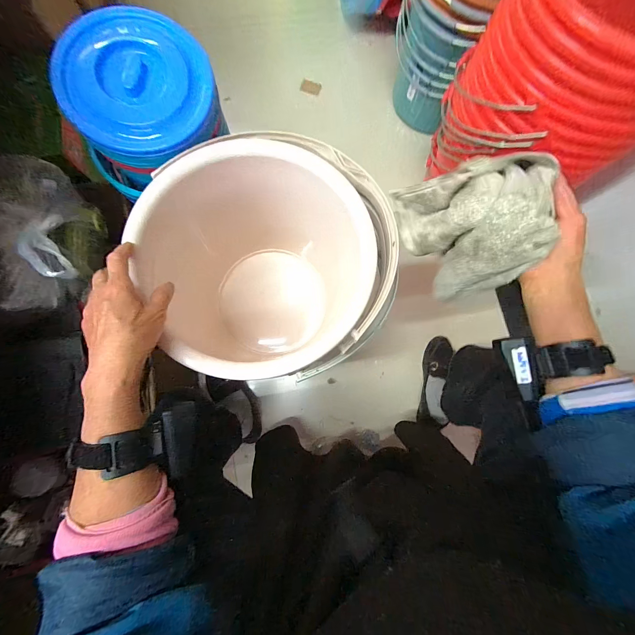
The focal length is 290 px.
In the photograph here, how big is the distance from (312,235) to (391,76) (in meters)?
0.80

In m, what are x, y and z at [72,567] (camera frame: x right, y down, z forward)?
(-0.183, 0.186, 0.217)

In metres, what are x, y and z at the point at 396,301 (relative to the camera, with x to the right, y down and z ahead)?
(0.230, -0.045, 0.843)

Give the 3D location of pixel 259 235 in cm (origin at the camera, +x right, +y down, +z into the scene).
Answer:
(-11.7, -16.6, 58.7)

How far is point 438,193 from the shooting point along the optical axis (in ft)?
1.21

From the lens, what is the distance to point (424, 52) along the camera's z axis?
2.505 ft

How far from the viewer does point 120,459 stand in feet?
0.82

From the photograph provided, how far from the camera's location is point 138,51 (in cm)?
44.1

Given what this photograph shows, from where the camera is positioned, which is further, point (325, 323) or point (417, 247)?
point (325, 323)

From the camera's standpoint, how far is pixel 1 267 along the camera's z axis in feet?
1.28

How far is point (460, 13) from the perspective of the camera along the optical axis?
24.59 inches

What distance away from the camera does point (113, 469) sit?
9.63 inches

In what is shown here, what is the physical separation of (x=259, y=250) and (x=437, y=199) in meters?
0.36

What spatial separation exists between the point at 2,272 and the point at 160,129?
0.30 meters

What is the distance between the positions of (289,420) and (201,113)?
2.217 feet

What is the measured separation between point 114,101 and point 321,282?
0.45 metres

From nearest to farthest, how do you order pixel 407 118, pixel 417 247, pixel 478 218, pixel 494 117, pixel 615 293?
pixel 478 218
pixel 417 247
pixel 494 117
pixel 615 293
pixel 407 118

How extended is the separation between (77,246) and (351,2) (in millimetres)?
1230

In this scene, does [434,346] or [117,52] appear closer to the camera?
[117,52]

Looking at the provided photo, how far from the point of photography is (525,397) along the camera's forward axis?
31.1 cm

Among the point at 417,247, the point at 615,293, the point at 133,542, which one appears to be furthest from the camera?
the point at 615,293

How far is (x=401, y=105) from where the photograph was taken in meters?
0.95

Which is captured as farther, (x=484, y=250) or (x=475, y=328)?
(x=475, y=328)
